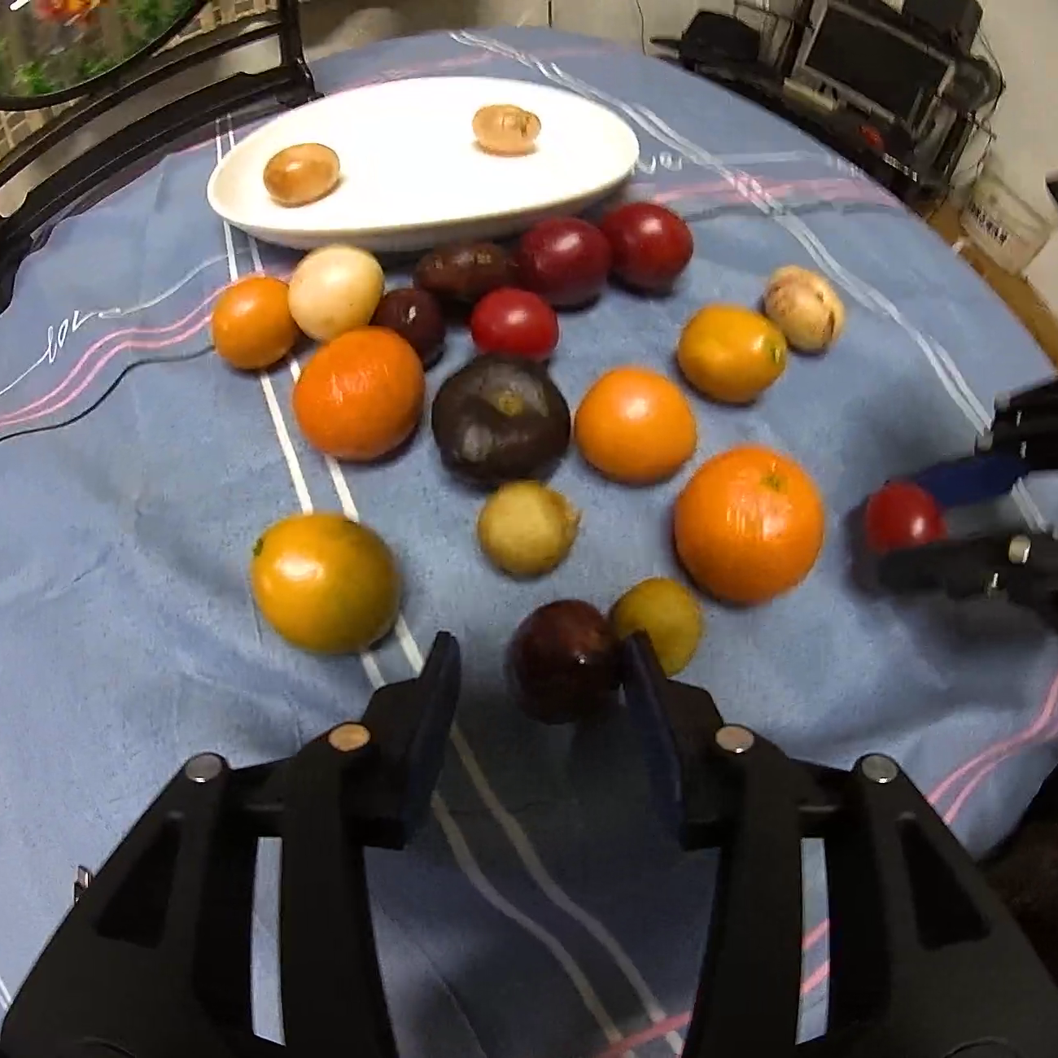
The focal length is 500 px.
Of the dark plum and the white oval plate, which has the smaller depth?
dark plum
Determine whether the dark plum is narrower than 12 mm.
nope
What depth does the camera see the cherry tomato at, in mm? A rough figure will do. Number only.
163
